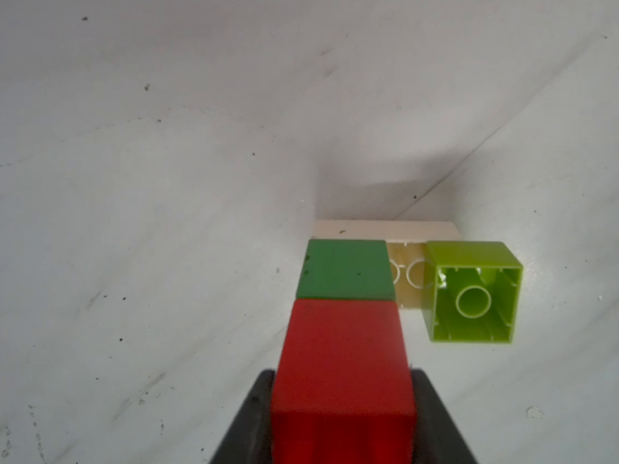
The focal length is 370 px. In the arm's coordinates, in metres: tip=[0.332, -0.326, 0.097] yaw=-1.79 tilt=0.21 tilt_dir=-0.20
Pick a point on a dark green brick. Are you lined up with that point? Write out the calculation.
Dark green brick: pixel (333, 279)
Where the gripper would land: (345, 392)
Offset right in the picture ≈ -0.004 m
Offset up in the picture ≈ 0.019 m
Picture right, in the arm's axes = (cos(yaw), sin(yaw)) = (cos(-1.79), sin(-1.79)) = (-0.217, -0.976)
Picture up, in the arm's axes = (-sin(yaw), cos(yaw)) = (0.976, -0.217)
Move = offset right · picture right + offset up · picture up = -0.004 · (-0.217, -0.976) + 0.019 · (0.976, -0.217) = (0.019, 0.000) m
New position = tip + move = (0.332, -0.326) + (0.019, 0.000) = (0.351, -0.326) m
Length of the move = √(0.019² + 0.000²) = 0.019 m
Lined up (within 0.02 m)? 0.019 < 0.02, so yes
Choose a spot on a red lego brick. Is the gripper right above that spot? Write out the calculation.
Red lego brick: pixel (344, 401)
Where the gripper would land: (345, 392)
Offset right in the picture ≈ -0.001 m
Offset up in the picture ≈ 0.016 m (measured parallel to the ground, though from here the point appears below the landing spot)
Picture right, in the arm's axes = (cos(yaw), sin(yaw)) = (cos(-1.79), sin(-1.79)) = (-0.217, -0.976)
Picture up, in the arm's axes = (-sin(yaw), cos(yaw)) = (0.976, -0.217)
Move = offset right · picture right + offset up · picture up = -0.001 · (-0.217, -0.976) + 0.016 · (0.976, -0.217) = (0.016, -0.002) m
New position = tip + move = (0.332, -0.326) + (0.016, -0.002) = (0.348, -0.328) m
Length of the move = √(0.016² + (-0.002)²) = 0.016 m
Lined up (within 0.02 m)? 0.016 < 0.02, so yes
